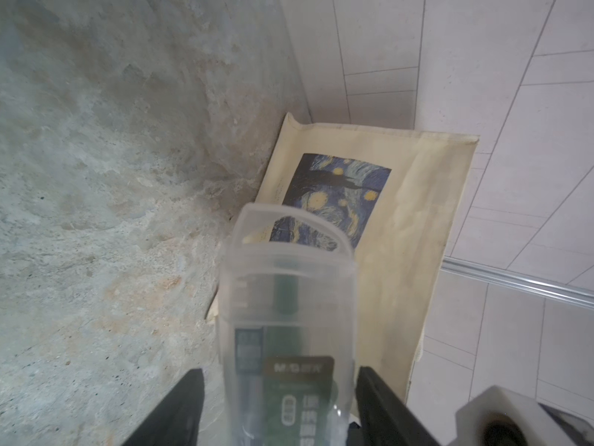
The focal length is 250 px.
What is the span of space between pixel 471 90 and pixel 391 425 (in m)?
0.49

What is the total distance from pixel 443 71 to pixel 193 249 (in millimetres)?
451

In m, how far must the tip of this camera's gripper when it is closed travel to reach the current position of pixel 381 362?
0.20

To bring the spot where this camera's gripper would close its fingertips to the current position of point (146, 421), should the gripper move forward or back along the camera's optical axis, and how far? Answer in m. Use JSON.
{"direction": "back", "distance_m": 0.022}

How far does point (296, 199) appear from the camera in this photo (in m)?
0.37

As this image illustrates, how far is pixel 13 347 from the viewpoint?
176 millimetres

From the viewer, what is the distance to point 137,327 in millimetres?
263

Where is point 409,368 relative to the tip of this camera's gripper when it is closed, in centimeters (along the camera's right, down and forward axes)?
(11.2, 7.6, 14.6)

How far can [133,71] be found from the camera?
0.733 feet

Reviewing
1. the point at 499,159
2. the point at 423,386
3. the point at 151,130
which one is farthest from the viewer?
the point at 423,386

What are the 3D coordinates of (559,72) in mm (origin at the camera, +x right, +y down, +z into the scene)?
(347, -186, 365)

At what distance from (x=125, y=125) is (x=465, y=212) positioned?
0.68 metres

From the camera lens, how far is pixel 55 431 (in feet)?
0.68

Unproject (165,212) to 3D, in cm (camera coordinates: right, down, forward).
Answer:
(-14.9, -1.1, 27.1)

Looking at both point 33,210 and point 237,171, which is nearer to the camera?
point 33,210

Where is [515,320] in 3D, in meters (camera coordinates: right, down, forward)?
(0.561, 0.237, 0.670)

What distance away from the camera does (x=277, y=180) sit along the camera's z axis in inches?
15.84

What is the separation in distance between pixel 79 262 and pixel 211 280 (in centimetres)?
16.7

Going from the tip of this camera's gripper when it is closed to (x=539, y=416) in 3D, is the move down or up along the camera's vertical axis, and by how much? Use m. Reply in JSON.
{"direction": "down", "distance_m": 0.030}

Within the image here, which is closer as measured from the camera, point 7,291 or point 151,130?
point 7,291

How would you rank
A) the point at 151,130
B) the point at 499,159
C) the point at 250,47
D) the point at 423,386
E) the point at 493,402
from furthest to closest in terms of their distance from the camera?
1. the point at 423,386
2. the point at 499,159
3. the point at 250,47
4. the point at 151,130
5. the point at 493,402

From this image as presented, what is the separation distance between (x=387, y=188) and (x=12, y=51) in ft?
1.14

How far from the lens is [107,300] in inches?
9.13

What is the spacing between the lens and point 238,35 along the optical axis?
12.74 inches

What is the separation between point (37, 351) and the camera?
189 mm

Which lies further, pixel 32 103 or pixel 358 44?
pixel 358 44

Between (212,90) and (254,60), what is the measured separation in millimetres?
93
